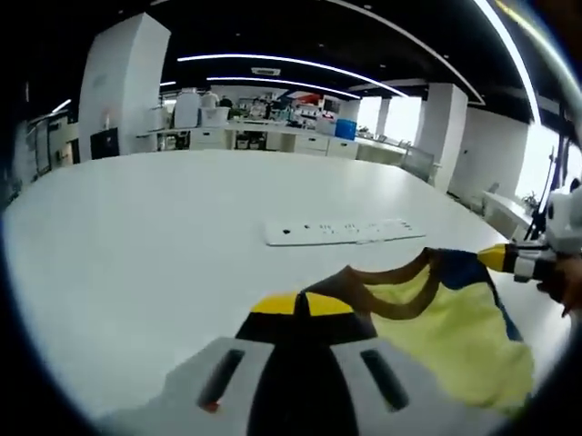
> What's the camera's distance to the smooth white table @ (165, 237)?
0.211 meters
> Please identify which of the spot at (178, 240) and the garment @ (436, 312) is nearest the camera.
the garment @ (436, 312)
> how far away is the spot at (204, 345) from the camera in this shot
0.110 meters
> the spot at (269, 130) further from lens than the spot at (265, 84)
nope
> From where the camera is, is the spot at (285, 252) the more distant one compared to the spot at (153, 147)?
nope
